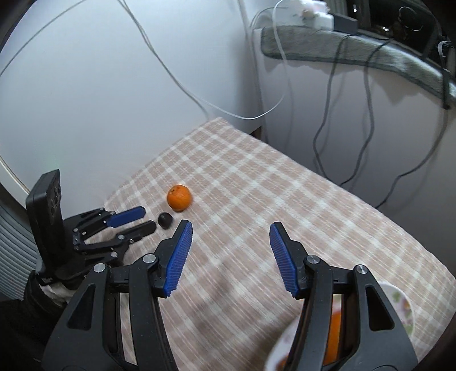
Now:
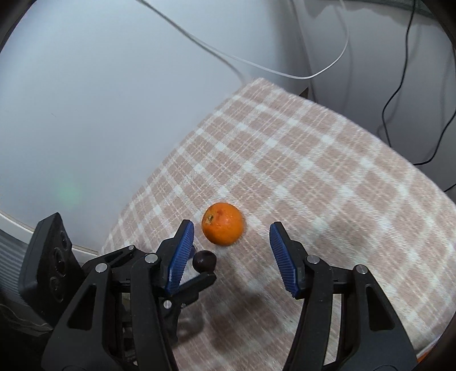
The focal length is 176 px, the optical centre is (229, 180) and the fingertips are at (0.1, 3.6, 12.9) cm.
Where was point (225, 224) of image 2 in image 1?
[180, 194]
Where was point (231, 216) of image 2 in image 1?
[184, 191]
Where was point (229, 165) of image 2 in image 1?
[188, 169]
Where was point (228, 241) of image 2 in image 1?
[181, 206]
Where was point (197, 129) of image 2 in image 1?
[172, 146]
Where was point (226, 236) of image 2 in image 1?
[180, 201]
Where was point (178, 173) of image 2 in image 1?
[155, 172]
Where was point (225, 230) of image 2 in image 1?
[179, 197]
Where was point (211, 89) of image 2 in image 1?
[185, 121]
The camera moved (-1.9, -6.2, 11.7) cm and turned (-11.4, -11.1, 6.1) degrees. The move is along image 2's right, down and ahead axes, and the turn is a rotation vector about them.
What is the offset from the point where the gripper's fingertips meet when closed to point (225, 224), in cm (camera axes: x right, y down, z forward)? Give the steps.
Same point in image 1: (180, 194)
Lens distortion: small
Corrected for the turn = (180, 194) rotated by (11.4, 11.1, -6.1) degrees = (215, 162)
Shift in y = 162 − 224 = -62 px
Pixels from centre = 162 − 180 = -18 px
Depth = (focal length × move down − pixels from centre × move ahead) / shift = (176 × (-6.2) − (-18) × 11.7) / (-62) = (-1091.2 − (-210.6)) / (-62) = -880.6 / (-62) = 14.2 cm
Right of the camera = (x − centre x) × depth / focal length = (225 − 229) × 14.2 / 176 = -0.3 cm
Down from the camera = (y − centre y) × depth / focal length = (224 − 180) × 14.2 / 176 = 3.5 cm
From the fingertips = (right, down, depth) − fingertips = (-0.3, 3.5, 14.2) − (0.1, 3.6, 12.9) = (-0.4, -0.1, 1.3) cm
Would closing now pinch that exact spot? maybe
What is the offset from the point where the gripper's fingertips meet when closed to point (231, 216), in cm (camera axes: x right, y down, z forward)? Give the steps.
Same point in image 1: (184, 191)
Lens distortion: small
Corrected for the turn = (184, 191) rotated by (11.4, 11.1, -6.1) degrees = (218, 159)
Shift in y = 159 − 216 = -57 px
Pixels from centre = 159 − 180 = -21 px
Depth = (focal length × move down − pixels from centre × move ahead) / shift = (176 × (-6.2) − (-21) × 11.7) / (-57) = (-1091.2 − (-245.7)) / (-57) = -845.5 / (-57) = 14.8 cm
Right of the camera = (x − centre x) × depth / focal length = (231 − 229) × 14.8 / 176 = 0.2 cm
Down from the camera = (y − centre y) × depth / focal length = (216 − 180) × 14.8 / 176 = 3.0 cm
From the fingertips = (right, down, depth) − fingertips = (0.2, 3.0, 14.8) − (0.1, 3.6, 12.9) = (0.1, -0.6, 1.9) cm
Would closing now pinch that exact spot? no
